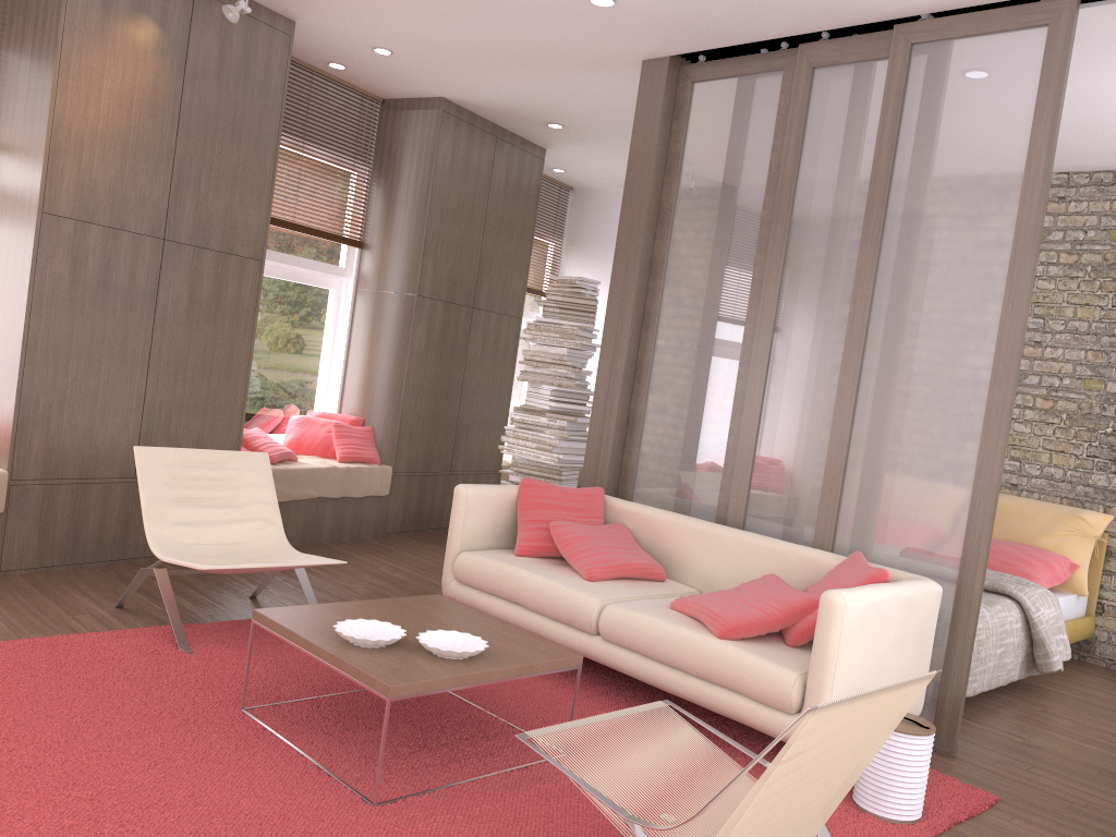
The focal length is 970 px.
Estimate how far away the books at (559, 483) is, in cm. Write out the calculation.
Edges: (500, 481), (577, 483)
True span ≈ 54.6 cm
Apparent span = √((577 - 500)² + (483 - 481)²) = 77 px
Depth = focal length · true span / apparent span = 970 · 54.6 / 77 = 687.8 cm
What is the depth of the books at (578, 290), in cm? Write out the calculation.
Edges: (553, 288), (599, 293)
True span ≈ 32.5 cm
Apparent span = √((599 - 553)² + (293 - 288)²) = 46 px
Depth = focal length · true span / apparent span = 970 · 32.5 / 46 = 685.3 cm
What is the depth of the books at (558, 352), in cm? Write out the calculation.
Edges: (522, 352), (594, 353)
True span ≈ 51.2 cm
Apparent span = √((594 - 522)² + (353 - 352)²) = 72 px
Depth = focal length · true span / apparent span = 970 · 51.2 / 72 = 689.8 cm
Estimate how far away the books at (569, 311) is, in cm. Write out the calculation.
Edges: (542, 313), (596, 313)
True span ≈ 37.8 cm
Apparent span = 596 - 542 = 54 px
Depth = focal length · true span / apparent span = 970 · 37.8 / 54 = 679.0 cm
